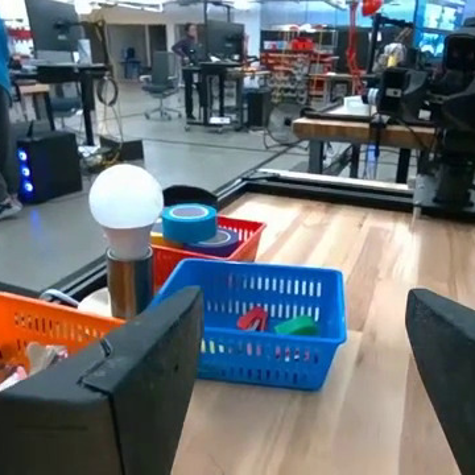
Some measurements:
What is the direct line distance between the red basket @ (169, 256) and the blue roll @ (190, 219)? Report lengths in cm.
4.8 cm
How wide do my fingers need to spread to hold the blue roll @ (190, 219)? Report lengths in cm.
5.8 cm
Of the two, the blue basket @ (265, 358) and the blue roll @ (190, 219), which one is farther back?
the blue roll
